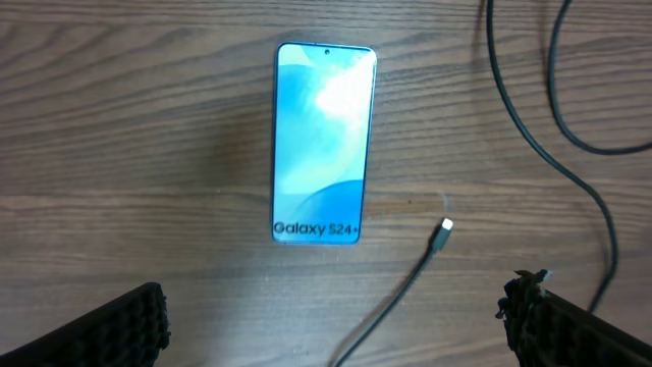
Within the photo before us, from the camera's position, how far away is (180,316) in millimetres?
293

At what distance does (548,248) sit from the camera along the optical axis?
1.027ft

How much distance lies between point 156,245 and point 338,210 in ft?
0.508

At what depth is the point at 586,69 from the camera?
27.6cm

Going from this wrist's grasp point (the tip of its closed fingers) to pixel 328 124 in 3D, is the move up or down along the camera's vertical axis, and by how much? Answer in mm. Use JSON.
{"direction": "up", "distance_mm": 80}

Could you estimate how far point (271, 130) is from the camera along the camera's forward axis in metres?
0.263

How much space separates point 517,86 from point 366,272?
205 mm

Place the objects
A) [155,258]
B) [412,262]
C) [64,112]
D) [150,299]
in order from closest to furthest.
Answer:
[150,299] → [64,112] → [155,258] → [412,262]

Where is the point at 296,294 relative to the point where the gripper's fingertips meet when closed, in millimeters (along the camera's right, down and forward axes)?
(-26, 65, 203)

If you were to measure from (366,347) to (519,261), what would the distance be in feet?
0.550

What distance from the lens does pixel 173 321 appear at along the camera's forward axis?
0.293m

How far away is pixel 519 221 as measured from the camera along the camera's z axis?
0.995 feet

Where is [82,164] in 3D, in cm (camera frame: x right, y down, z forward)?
(-19.0, -1.5, 25.5)

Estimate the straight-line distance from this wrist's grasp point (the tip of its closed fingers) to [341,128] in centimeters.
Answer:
18.2

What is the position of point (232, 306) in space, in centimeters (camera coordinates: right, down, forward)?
(-8.4, 10.9, 29.5)

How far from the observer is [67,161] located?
9.97 inches

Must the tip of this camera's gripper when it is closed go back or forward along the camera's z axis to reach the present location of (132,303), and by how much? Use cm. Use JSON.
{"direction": "back", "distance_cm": 2.0}

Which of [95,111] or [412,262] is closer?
[95,111]

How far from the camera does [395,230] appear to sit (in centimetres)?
29.4

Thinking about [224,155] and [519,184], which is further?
[519,184]

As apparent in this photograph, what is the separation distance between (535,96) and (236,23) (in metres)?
0.248

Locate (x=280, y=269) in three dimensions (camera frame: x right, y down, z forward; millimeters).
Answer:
(-41, 75, 291)

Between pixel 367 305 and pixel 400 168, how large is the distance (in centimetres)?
13.1

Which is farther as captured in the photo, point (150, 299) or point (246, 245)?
point (246, 245)

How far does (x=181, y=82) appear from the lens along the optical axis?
248 millimetres

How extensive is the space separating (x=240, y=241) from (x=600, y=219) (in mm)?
334

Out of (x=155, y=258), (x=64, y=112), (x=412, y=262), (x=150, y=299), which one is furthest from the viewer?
(x=412, y=262)
